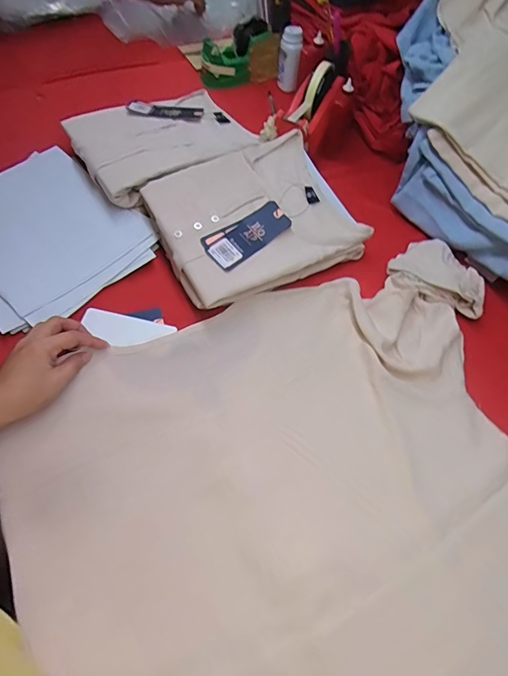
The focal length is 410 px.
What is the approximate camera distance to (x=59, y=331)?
464 mm

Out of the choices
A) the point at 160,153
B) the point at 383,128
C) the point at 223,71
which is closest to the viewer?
the point at 160,153

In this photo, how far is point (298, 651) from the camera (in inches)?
13.99

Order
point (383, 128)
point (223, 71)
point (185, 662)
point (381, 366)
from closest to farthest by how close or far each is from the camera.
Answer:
point (185, 662), point (381, 366), point (383, 128), point (223, 71)

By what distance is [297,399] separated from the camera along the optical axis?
1.567 ft

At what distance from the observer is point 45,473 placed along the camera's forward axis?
1.387ft

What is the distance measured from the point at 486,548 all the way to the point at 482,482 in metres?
0.066

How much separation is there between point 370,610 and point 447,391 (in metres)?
0.250

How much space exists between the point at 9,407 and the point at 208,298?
241mm

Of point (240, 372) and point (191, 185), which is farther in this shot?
point (191, 185)

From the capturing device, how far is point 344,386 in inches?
19.05

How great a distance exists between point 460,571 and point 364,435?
15.1cm

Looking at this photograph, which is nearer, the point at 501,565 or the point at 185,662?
the point at 185,662

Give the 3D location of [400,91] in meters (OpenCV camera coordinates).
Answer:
(0.224, -0.378, 0.626)

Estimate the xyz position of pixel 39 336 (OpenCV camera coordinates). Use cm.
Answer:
(-23.5, -0.2, 44.8)

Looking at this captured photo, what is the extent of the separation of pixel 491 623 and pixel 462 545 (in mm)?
64

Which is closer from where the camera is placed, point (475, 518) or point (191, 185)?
point (475, 518)

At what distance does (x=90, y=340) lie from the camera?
1.581 feet

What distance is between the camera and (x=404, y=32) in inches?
23.59

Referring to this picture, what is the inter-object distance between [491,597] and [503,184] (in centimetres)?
46.3

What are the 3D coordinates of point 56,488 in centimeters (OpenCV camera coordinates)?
(-20.3, 15.5, 42.0)

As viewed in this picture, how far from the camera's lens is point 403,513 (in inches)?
16.38

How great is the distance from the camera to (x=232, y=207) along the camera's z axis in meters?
0.553
